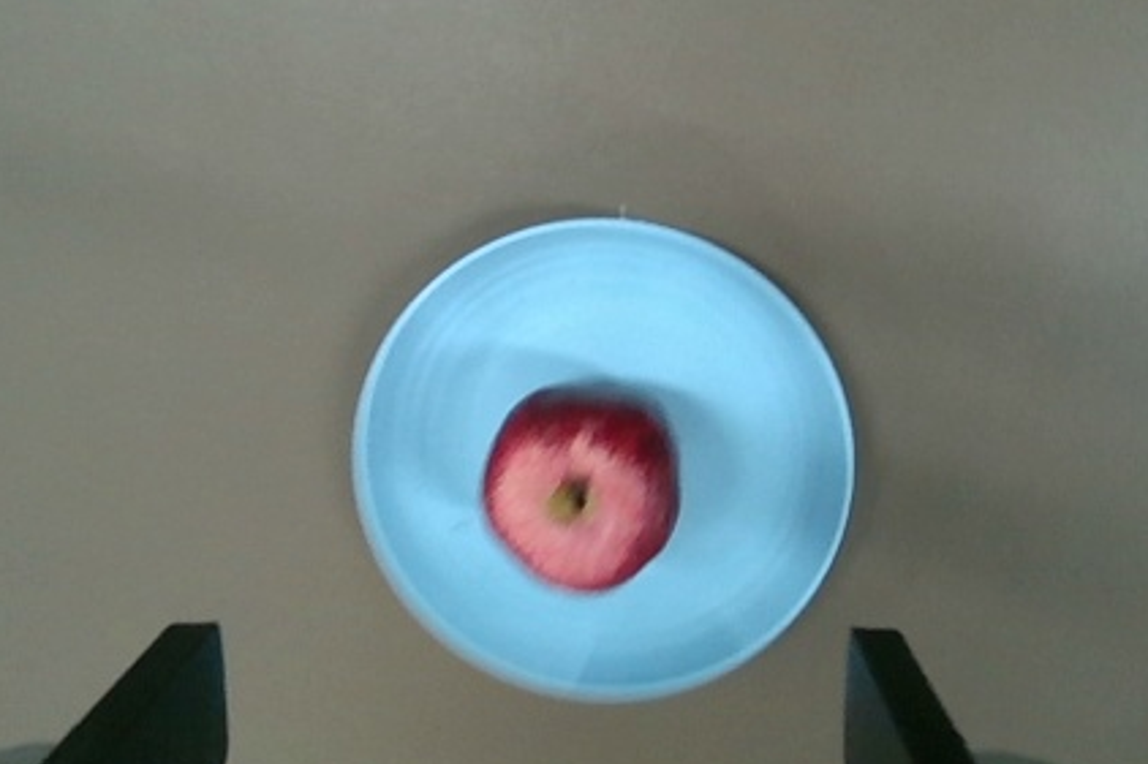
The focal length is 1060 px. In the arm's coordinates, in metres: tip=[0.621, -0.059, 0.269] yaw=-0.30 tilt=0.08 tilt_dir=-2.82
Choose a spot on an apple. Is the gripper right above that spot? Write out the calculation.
Apple: at (583, 458)
Where the gripper would land: (619, 356)
Error right in the picture: about -0.009 m
Error up in the picture: about -0.019 m
Picture right, in the arm's axes = (cos(yaw), sin(yaw)) = (cos(-0.30), sin(-0.30)) = (0.955, -0.296)
Picture up, in the arm's axes = (-sin(yaw), cos(yaw)) = (0.296, 0.955)
Move = error right * picture right + error up * picture up = -0.009 * (0.955, -0.296) + (-0.019) * (0.296, 0.955) = (-0.014, -0.015) m
Goal = tip + move = (0.621, -0.059) + (-0.014, -0.015) = (0.607, -0.074) m
Length of the move = sqrt((-0.014)^2 + (-0.015)^2) = 0.021 m
Lined up (within 0.02 m)? 0.021 >= 0.02, so no
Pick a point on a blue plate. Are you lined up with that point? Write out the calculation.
Blue plate: at (637, 305)
Where the gripper would land: (619, 356)
Error right in the picture: about 0.007 m
Error up in the picture: about 0.021 m
Picture right, in the arm's axes = (cos(yaw), sin(yaw)) = (cos(-0.30), sin(-0.30)) = (0.955, -0.296)
Picture up, in the arm's axes = (-sin(yaw), cos(yaw)) = (0.296, 0.955)
Move = error right * picture right + error up * picture up = 0.007 * (0.955, -0.296) + 0.021 * (0.296, 0.955) = (0.013, 0.018) m
Goal = tip + move = (0.621, -0.059) + (0.013, 0.018) = (0.634, -0.041) m
Length of the move = sqrt(0.013^2 + 0.018^2) = 0.022 m
Lined up (within 0.02 m)? 0.022 >= 0.02, so no
